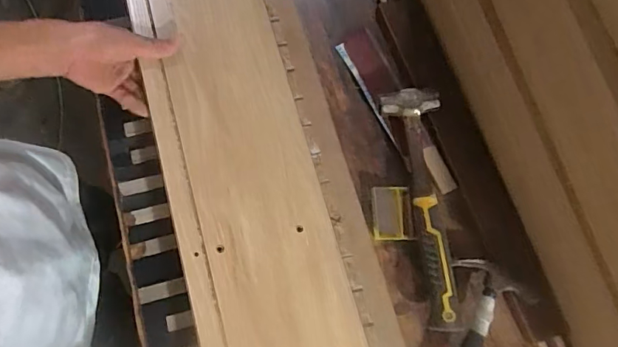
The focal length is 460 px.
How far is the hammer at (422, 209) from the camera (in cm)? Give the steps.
Opposite edges: (405, 89), (460, 328)
True size across the line of sight ~ 28.9 cm
Size in the image = sqrt((460 - 405)**2 + (328 - 89)**2) = 245 px
Distance from the camera = focal length * true size / size in the image = 460 * 28.9 / 245 = 54.3 cm
